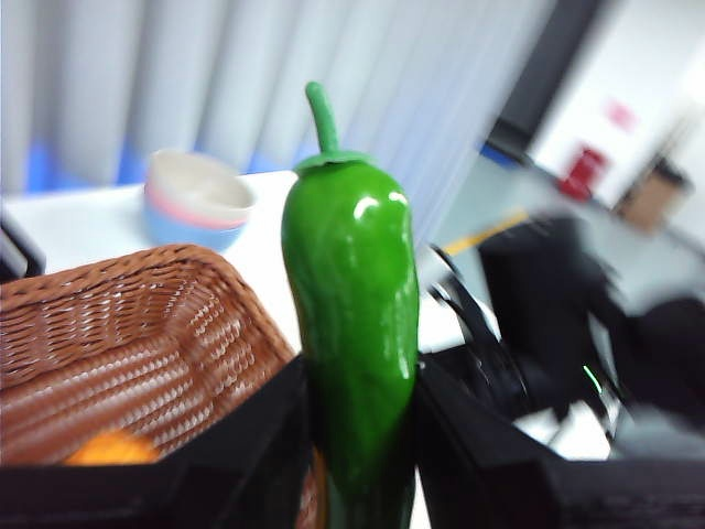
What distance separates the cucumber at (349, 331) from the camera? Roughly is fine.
4 in.
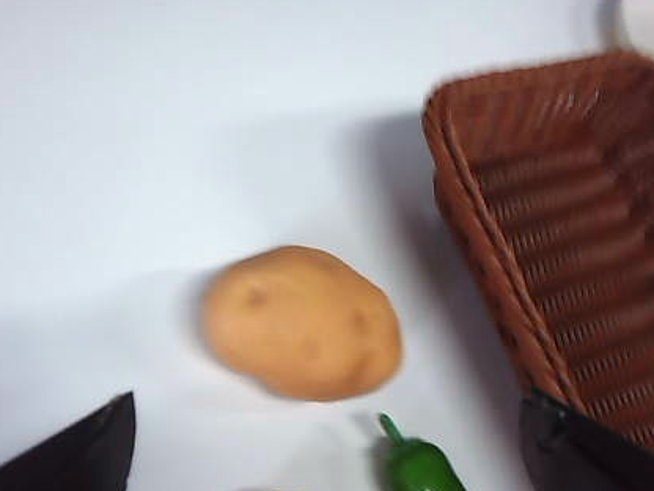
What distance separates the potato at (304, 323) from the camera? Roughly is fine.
12 in.
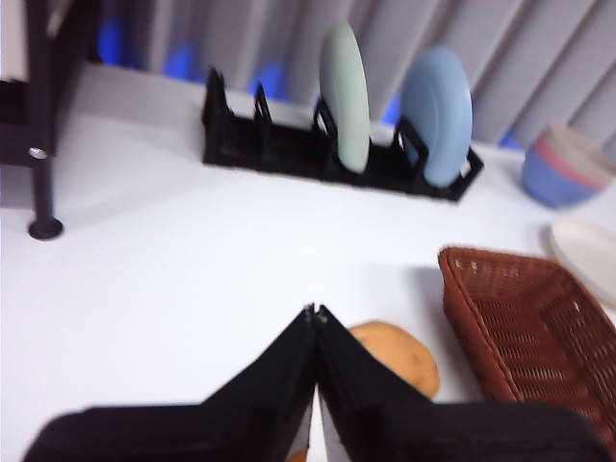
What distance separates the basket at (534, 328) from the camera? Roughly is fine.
19 in.
